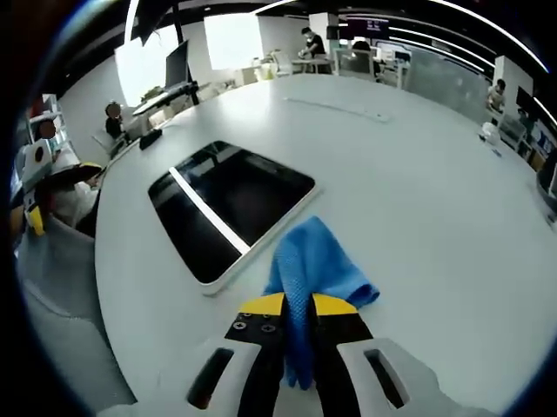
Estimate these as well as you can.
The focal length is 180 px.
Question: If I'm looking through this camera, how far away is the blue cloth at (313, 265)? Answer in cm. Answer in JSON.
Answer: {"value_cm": 12.2}

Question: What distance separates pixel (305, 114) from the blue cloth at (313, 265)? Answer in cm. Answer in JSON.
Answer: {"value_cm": 34.3}

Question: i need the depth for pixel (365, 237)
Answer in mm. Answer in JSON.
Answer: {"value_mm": 154}

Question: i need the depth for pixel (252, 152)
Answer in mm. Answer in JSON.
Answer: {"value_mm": 250}

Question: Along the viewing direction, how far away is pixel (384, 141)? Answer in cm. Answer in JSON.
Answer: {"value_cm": 26.7}

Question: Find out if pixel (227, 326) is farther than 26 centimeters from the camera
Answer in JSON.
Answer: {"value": false}

